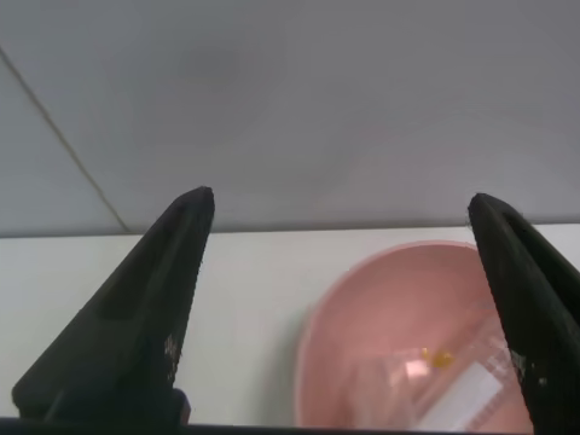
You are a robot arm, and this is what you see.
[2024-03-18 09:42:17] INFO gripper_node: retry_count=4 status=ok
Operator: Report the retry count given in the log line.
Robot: The retry count is 4.
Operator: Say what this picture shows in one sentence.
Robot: A pink bowl with a few small items inside sits on a white surface, seen between two dark gripper fingers.
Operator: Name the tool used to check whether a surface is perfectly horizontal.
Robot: A spirit level.
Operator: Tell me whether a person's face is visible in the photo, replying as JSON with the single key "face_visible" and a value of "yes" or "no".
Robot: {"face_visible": "no"}
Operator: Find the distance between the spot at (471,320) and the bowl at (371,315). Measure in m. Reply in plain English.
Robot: I'd say 0.06 meters.
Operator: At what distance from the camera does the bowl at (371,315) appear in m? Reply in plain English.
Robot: It's about 0.22 meters away.
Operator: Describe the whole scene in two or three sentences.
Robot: Two dark gripper fingers reach in from the left and right sides of the view. Between them, toward the lower right, a pink round bowl on a white surface holds some pale, blurry items and a small yellow bit. A plain grey surface fills the background, with a thin light line running diagonally at the left.
